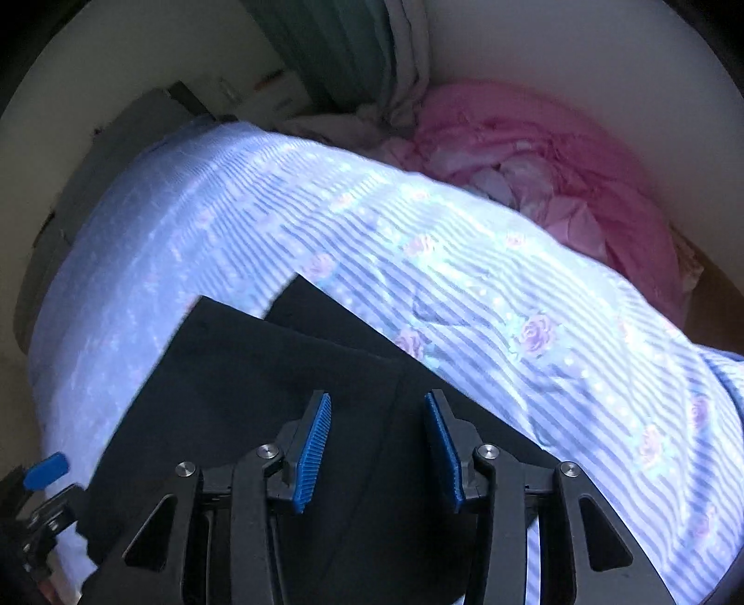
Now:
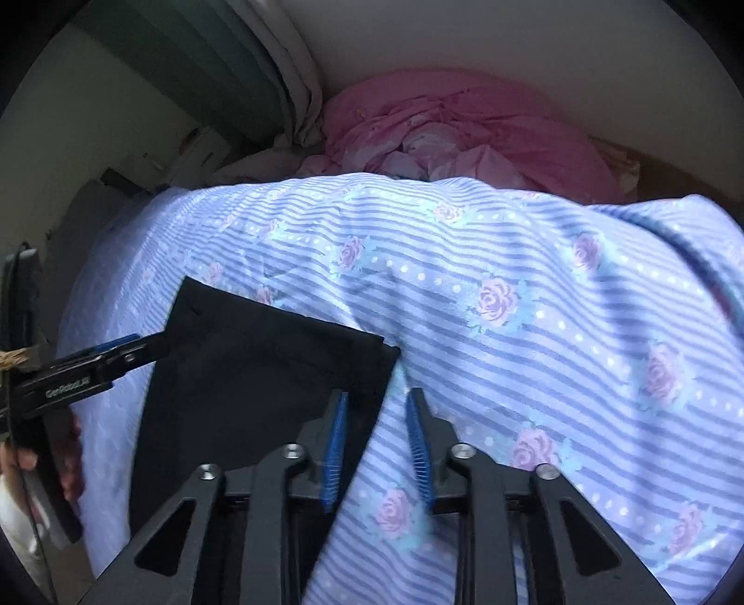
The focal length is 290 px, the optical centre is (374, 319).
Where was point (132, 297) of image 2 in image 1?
[178, 235]
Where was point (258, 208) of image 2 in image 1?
[393, 204]
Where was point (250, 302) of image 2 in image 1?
[391, 345]
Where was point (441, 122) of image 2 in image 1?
[544, 157]
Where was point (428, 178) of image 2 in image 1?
[518, 210]
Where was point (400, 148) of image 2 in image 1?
[497, 167]
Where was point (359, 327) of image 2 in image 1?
[535, 435]
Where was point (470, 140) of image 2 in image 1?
[564, 186]
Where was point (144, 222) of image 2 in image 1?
[206, 149]
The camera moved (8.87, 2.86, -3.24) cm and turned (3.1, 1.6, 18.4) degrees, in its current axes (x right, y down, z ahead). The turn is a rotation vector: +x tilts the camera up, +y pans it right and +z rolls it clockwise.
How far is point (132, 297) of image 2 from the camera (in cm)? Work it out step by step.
In image 1: (178, 235)
Lens distortion: too large to triangulate
Depth ≈ 32.8 cm
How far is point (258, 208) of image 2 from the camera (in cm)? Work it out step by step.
In image 1: (393, 204)
Lens distortion: too large to triangulate
Depth ≈ 23.3 cm
